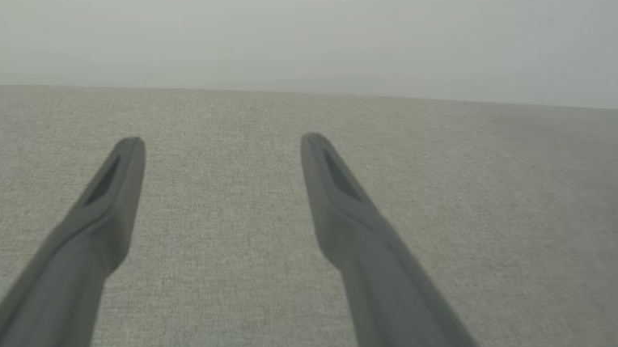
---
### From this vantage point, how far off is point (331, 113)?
Close to 42.6 centimetres.

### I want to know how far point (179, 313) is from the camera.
Somewhere near 21.4 centimetres.

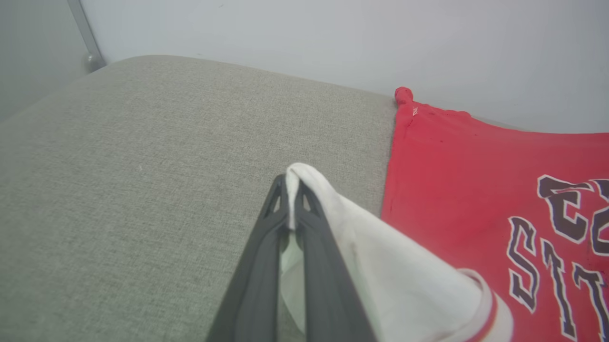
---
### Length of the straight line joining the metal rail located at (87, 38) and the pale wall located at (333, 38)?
approx 60.8 centimetres

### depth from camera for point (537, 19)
Depth: 41.2 centimetres.

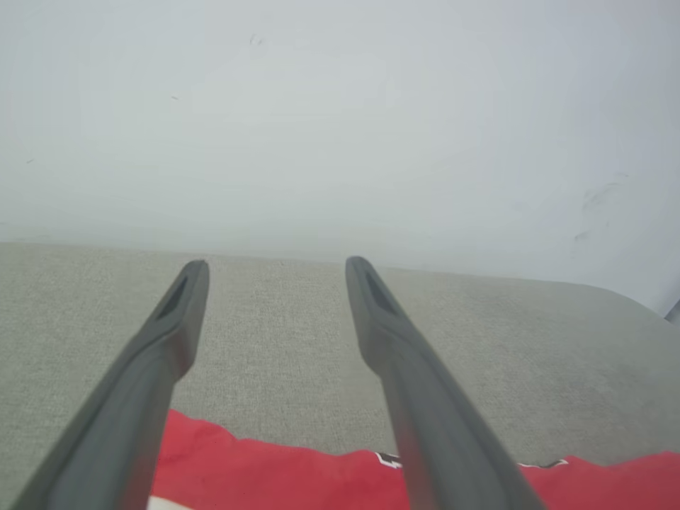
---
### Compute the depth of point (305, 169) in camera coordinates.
Maybe 57.2 centimetres.

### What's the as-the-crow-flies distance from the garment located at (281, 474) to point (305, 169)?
My estimate is 45.5 centimetres.

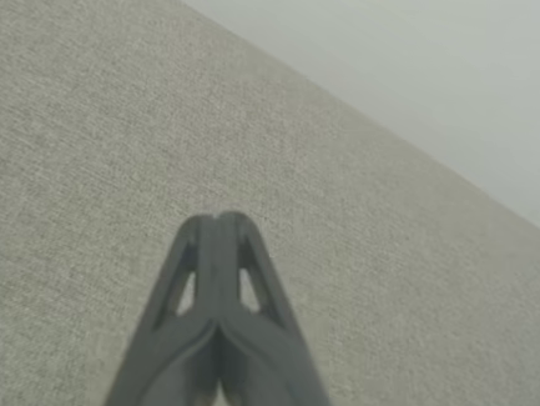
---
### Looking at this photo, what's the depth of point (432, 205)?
40.6 centimetres.

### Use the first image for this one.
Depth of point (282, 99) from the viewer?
It's 44.4 centimetres away.

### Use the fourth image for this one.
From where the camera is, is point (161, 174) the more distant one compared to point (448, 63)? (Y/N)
N

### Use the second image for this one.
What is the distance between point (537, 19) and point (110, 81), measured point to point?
My estimate is 72.3 centimetres.

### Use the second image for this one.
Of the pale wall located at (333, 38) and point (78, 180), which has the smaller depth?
Point (78, 180) is nearer.

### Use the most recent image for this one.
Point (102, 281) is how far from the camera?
Its depth is about 21.1 centimetres.

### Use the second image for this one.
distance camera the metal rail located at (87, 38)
The depth is 55.6 centimetres.

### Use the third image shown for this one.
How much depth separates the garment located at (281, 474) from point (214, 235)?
Estimated 37.7 centimetres.

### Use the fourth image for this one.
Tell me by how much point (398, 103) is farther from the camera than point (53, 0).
My estimate is 34.3 centimetres.

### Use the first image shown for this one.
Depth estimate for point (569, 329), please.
Looks like 25.9 centimetres.

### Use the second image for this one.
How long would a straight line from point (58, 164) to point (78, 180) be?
About 3.2 centimetres apart.

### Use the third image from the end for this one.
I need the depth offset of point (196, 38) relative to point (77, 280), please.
Point (196, 38) sits 40.4 centimetres further back.

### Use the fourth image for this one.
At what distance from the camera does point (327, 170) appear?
About 35.4 centimetres from the camera.

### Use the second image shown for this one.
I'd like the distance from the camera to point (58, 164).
That's 18.6 centimetres.

